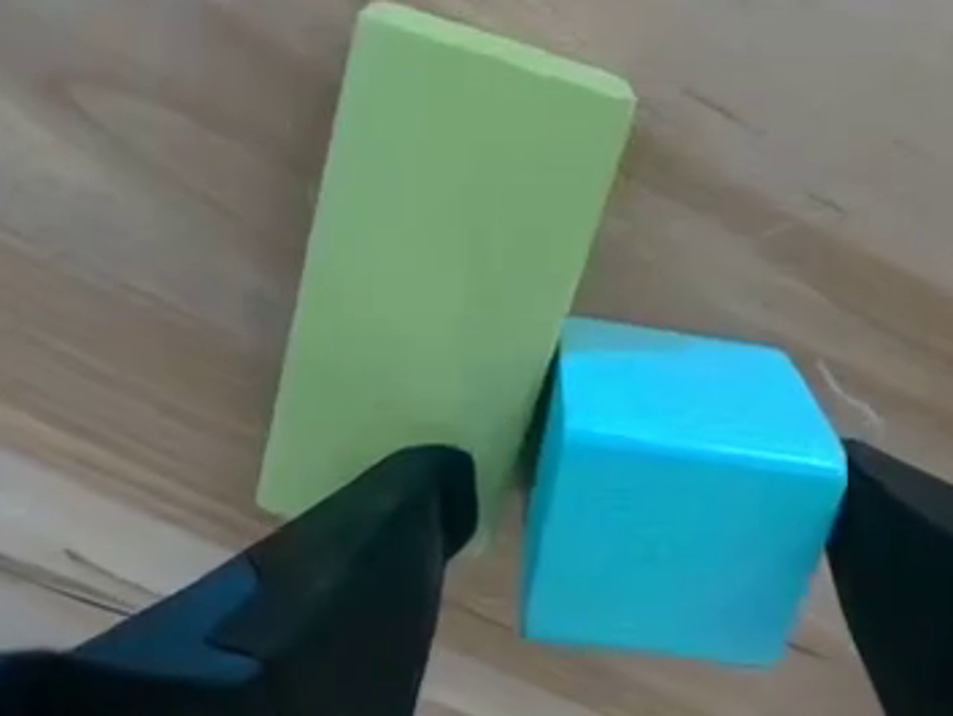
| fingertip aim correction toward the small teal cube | Right: 0.003 m, up: 0.011 m |
